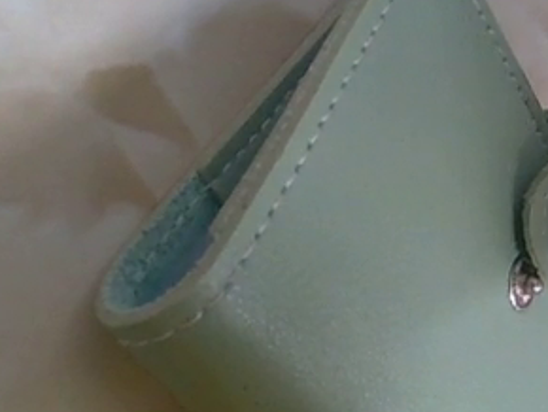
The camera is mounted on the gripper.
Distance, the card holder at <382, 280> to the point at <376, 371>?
1.1 centimetres or so.
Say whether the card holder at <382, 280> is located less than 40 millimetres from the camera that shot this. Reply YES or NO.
NO
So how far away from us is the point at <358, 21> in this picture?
Its depth is about 8.9 centimetres.
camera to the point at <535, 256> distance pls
Maybe 11.2 centimetres.
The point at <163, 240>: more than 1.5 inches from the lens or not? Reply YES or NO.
YES
